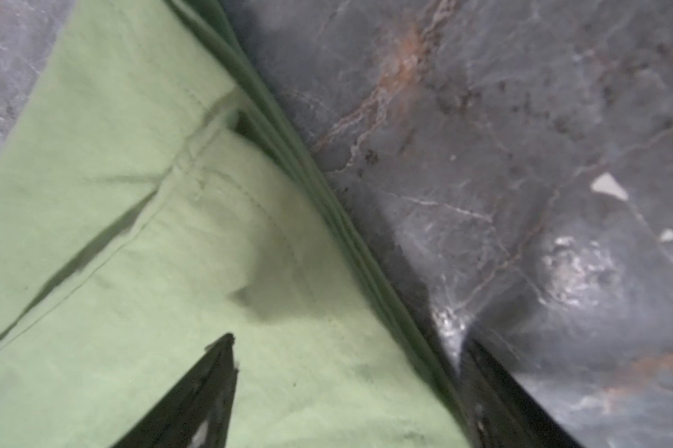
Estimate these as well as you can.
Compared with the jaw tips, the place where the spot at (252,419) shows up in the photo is lower.
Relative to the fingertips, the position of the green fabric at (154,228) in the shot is higher.
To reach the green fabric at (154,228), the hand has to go left.
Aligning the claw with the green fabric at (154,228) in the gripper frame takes 6.7 centimeters to the left and 2.5 centimeters up.
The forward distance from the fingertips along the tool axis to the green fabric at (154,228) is 2.8 centimeters.
